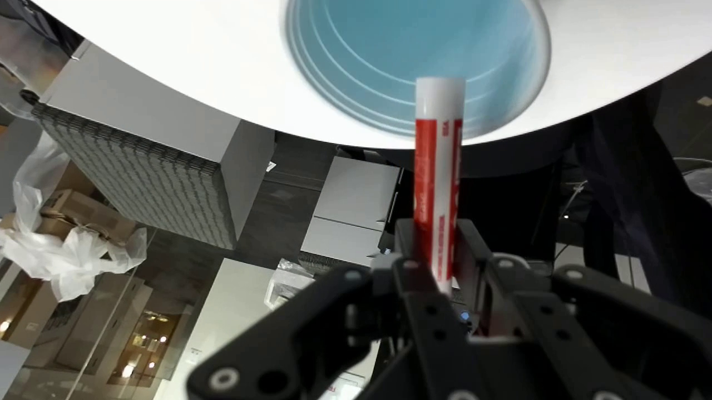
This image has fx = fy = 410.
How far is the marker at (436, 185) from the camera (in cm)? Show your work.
Physical span ≈ 1.6 cm
Opposite edges: (414, 185), (458, 186)
Span in the image = sqrt((458 - 414)^2 + (186 - 185)^2) = 44 px
Depth = focal length * physical span / span in the image = 410 * 1.6 / 44 = 14.9 cm
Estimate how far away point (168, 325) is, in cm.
481.5
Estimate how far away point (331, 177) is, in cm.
173.1
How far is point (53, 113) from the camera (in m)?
1.031
